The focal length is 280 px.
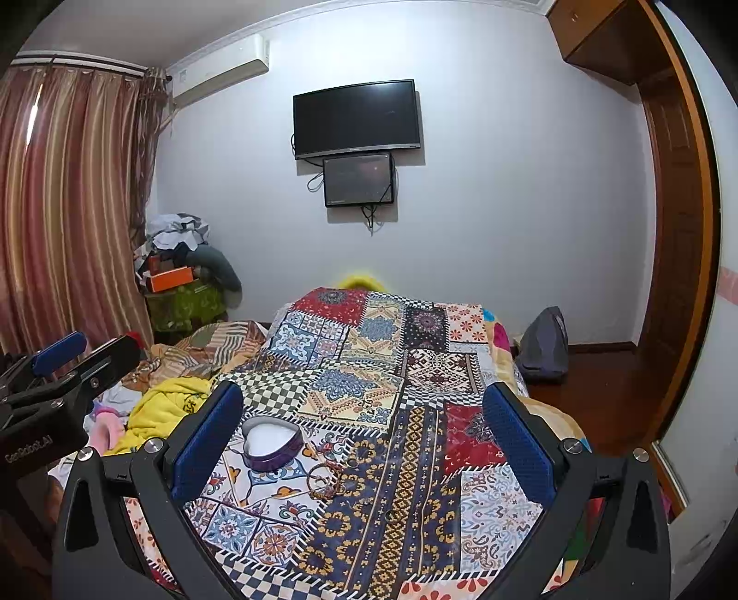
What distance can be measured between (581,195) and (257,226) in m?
2.09

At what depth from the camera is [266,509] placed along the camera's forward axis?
0.28 meters

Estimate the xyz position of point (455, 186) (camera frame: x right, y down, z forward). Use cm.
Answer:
(53.2, -66.1, 142.9)

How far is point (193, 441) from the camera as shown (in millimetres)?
71

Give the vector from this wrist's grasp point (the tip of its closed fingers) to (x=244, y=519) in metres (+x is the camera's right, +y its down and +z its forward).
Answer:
(-0.147, 0.234, 0.135)

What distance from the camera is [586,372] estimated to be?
4.475 ft

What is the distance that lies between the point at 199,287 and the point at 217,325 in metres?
0.52

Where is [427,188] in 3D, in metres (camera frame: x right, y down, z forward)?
(0.375, -0.651, 1.466)

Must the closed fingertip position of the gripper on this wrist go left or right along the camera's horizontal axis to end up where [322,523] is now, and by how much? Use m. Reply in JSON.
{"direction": "left", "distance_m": 0.048}

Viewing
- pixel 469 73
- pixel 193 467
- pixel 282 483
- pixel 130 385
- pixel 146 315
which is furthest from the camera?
pixel 146 315

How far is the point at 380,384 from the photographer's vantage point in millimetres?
556

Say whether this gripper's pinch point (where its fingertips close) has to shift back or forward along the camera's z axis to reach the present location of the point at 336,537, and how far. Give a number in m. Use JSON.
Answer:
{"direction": "forward", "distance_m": 0.125}

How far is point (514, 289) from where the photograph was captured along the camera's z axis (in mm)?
1541

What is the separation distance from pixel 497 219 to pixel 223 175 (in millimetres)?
1792

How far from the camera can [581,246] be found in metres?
1.34

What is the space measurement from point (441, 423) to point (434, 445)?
4.0 centimetres

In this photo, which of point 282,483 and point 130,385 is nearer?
point 282,483

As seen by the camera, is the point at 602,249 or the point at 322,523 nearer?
the point at 322,523

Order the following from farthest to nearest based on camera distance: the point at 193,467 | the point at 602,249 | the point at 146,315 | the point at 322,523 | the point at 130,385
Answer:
the point at 146,315, the point at 602,249, the point at 130,385, the point at 322,523, the point at 193,467

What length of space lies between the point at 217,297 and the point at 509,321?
194.8cm

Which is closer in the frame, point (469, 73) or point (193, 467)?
point (193, 467)

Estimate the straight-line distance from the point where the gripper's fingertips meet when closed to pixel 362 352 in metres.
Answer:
0.70

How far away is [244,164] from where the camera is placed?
5.296 ft

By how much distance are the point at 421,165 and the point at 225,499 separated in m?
1.63

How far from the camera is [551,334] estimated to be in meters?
1.34

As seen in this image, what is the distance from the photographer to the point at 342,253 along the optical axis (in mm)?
1690

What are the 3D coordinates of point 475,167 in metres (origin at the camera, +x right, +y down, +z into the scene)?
(0.647, -0.768, 1.366)
